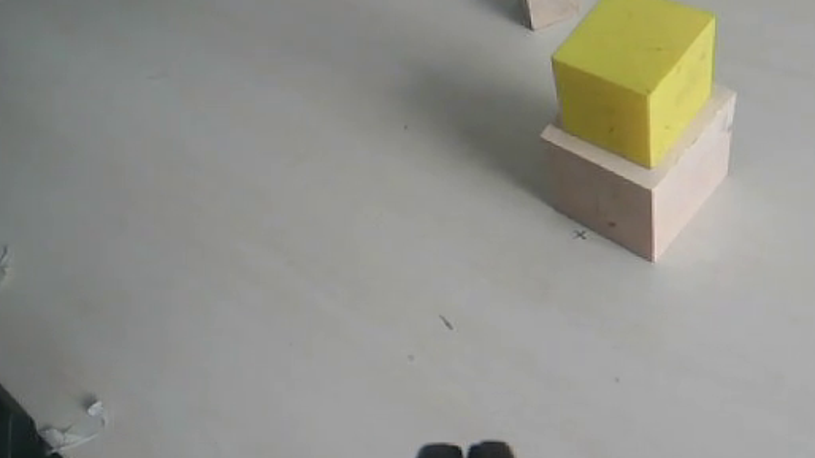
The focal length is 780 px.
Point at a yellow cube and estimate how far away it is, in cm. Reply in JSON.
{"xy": [636, 65], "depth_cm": 39.3}
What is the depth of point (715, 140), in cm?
46.2
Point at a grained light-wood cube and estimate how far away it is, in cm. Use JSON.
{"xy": [639, 205], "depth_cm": 44.9}
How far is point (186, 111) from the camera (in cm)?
66.0
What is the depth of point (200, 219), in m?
0.598
